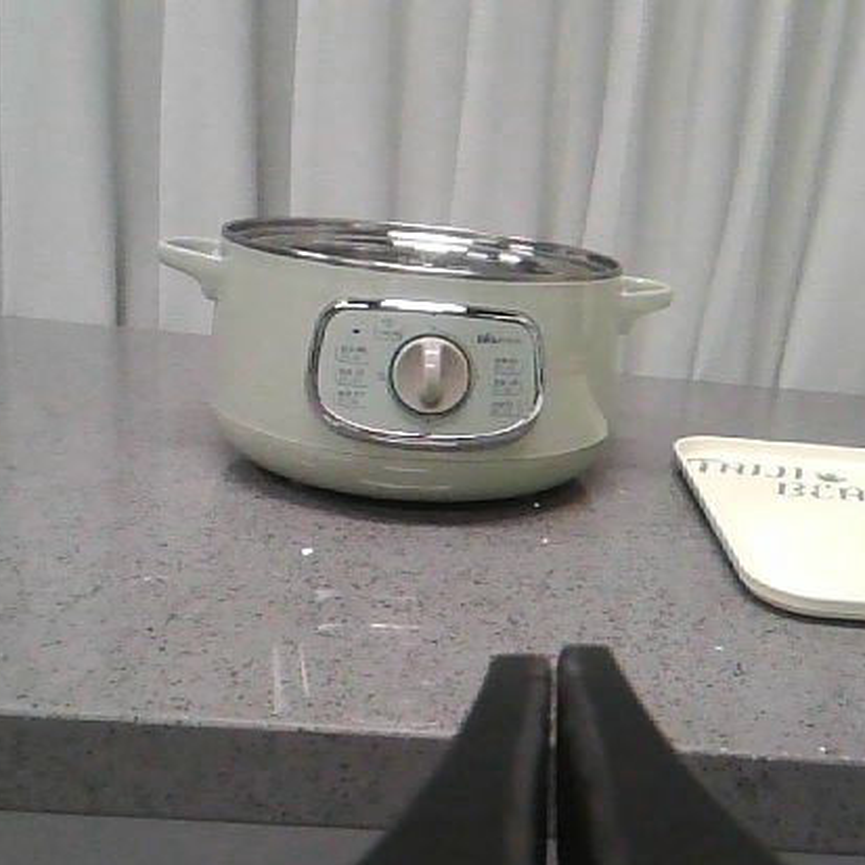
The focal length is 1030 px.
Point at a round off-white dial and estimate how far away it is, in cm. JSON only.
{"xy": [432, 375], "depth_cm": 50.9}
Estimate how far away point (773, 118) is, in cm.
91.4
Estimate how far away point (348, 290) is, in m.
0.52
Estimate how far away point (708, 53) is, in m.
0.92
